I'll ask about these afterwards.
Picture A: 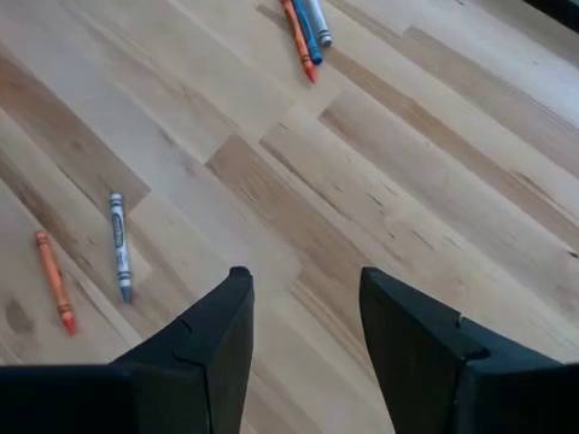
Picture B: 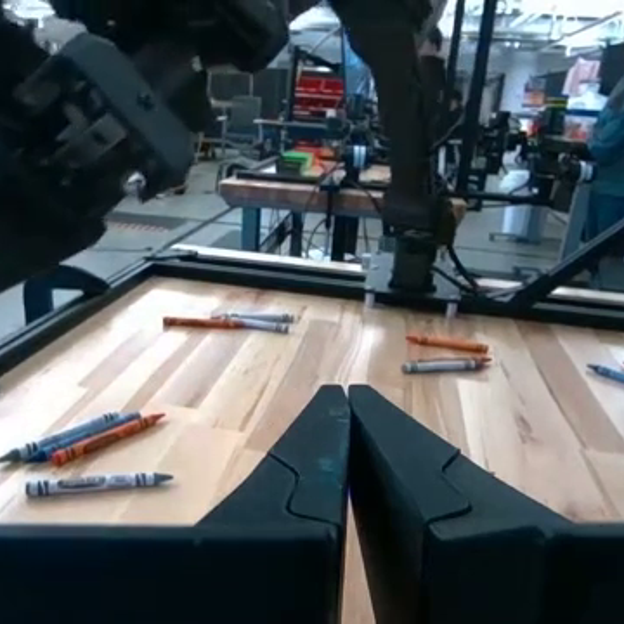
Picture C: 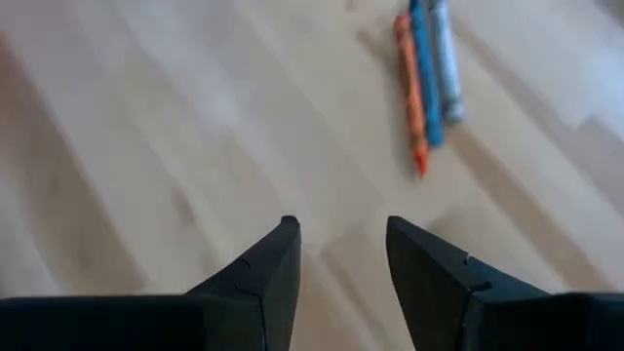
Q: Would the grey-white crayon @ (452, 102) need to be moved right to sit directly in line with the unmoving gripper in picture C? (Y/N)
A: N
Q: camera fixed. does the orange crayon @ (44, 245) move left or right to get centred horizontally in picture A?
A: Right
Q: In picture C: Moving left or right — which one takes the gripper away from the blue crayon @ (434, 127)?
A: Left
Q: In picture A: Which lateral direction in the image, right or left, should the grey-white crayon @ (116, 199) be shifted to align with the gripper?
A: Right
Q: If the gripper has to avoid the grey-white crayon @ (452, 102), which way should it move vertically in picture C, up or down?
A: Down
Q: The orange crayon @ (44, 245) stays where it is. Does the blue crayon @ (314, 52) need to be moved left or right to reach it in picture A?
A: Left
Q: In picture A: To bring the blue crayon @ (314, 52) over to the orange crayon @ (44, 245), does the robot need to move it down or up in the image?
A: Down
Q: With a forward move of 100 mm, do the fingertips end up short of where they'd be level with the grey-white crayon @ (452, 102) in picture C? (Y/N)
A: N
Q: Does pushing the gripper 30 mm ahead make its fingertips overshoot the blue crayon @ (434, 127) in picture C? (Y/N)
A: N
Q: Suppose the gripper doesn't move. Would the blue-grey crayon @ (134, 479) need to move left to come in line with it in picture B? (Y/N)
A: N
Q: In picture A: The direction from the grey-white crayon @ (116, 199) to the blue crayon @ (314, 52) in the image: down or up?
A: Up
